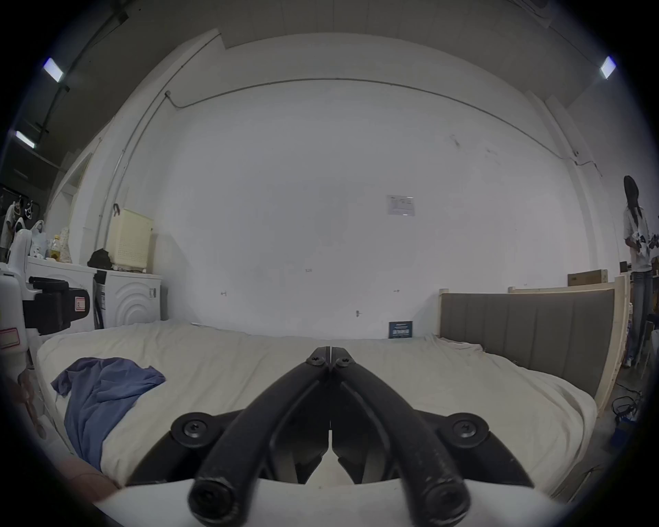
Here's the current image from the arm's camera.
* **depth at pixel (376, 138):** 146 cm.
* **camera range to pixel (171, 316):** 129 cm.
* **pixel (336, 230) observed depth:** 136 cm.
